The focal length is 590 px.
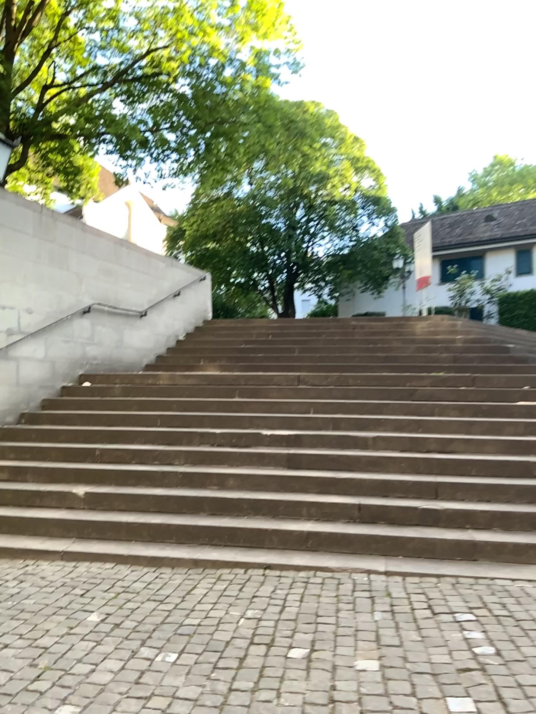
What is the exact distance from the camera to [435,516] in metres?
4.47

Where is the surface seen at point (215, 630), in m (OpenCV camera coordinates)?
(-0.28, 1.50, 3.18)

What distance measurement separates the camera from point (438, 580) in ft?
12.7

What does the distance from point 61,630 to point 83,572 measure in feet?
3.15

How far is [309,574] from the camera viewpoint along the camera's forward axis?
402 centimetres

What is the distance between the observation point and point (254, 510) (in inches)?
189

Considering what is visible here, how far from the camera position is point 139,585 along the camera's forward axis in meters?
3.86

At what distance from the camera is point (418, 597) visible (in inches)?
141

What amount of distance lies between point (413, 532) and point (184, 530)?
1.78 m

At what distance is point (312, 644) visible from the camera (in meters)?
2.99

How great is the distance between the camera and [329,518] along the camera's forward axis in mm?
4617

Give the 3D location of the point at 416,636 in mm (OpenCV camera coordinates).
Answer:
(769, 1480, 3064)

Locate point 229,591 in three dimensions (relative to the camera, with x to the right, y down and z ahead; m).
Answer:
(-0.24, 1.52, 3.73)

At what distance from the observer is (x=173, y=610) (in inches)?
136
